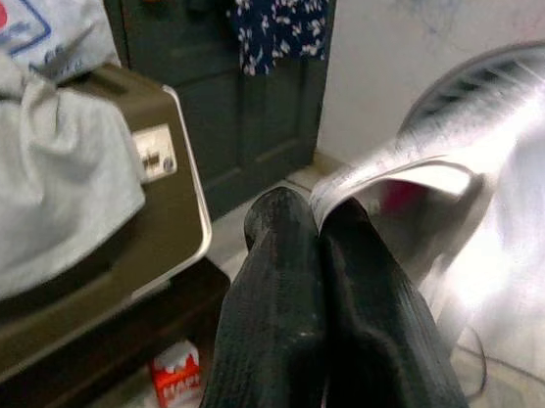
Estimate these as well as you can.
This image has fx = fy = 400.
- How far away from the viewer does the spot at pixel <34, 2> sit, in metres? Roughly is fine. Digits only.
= 0.41
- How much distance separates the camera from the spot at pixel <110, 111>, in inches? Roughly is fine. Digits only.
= 15
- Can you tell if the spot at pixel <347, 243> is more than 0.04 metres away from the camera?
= Yes.
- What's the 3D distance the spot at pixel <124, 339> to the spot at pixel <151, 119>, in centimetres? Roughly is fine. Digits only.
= 28
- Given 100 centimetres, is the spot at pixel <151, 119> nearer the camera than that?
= Yes.
